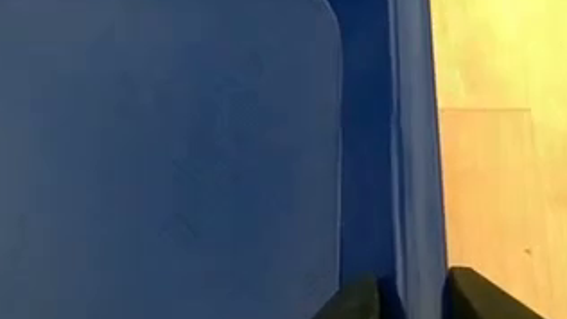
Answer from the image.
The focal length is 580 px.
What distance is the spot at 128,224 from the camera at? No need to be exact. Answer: About 14 centimetres.
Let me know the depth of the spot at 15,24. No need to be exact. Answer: About 18 centimetres.
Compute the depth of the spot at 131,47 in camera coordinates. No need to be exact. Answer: About 17 centimetres.
